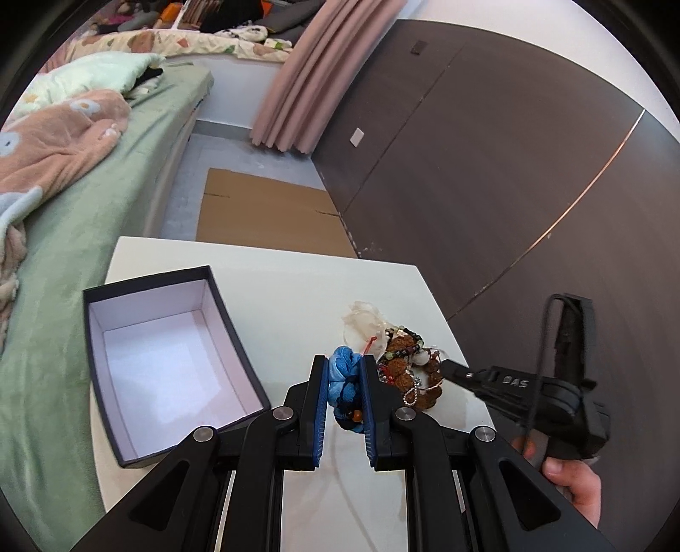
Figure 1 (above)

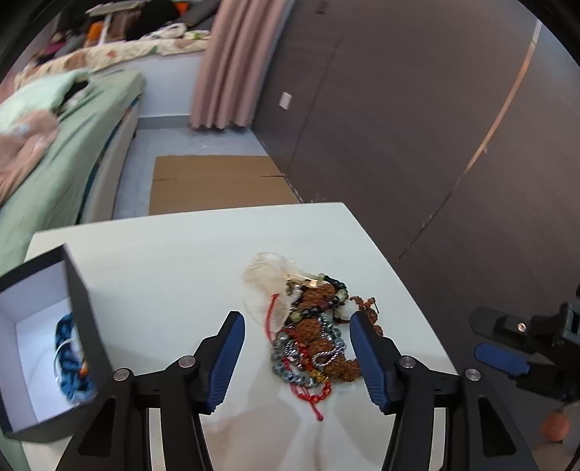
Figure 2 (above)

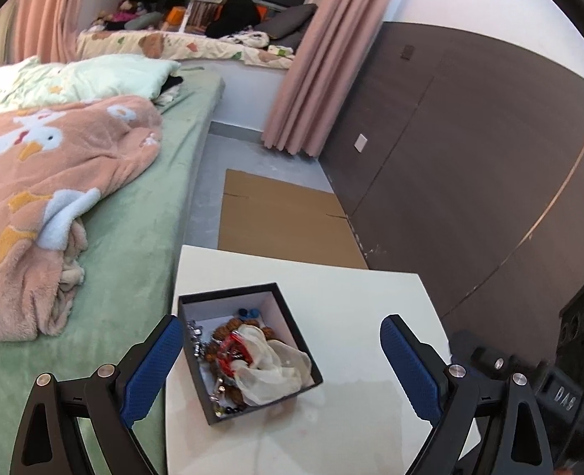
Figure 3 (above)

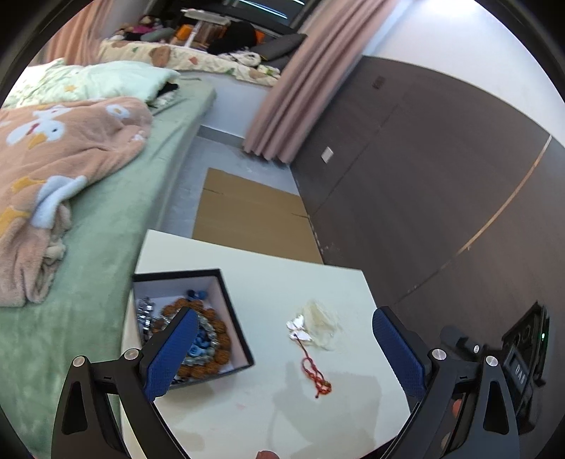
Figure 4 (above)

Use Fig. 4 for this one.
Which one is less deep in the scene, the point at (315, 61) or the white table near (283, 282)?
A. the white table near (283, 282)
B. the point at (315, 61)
A. the white table near (283, 282)
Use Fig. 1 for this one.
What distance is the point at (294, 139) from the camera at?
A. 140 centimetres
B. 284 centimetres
A. 140 centimetres
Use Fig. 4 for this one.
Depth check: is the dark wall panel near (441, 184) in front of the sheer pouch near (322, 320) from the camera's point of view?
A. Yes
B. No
B. No
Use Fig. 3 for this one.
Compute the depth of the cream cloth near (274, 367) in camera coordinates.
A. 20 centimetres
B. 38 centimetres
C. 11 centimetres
A. 20 centimetres
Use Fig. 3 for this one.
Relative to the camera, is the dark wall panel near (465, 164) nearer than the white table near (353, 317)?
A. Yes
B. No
B. No
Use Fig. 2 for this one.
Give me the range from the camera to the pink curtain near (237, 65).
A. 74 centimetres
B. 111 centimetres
B. 111 centimetres
